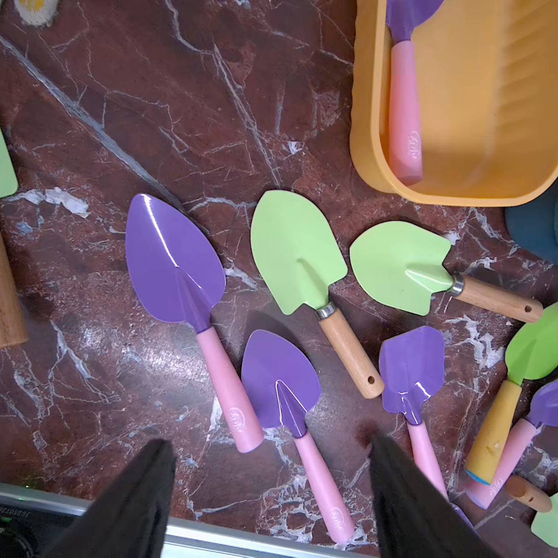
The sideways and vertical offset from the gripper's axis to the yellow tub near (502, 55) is two hundred three millimetres to the right and one hundred twenty-seven millimetres up.
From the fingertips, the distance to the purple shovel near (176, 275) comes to one hundred eighty-six millimetres.
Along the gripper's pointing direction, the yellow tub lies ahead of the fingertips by two hundred sixty-two millimetres.
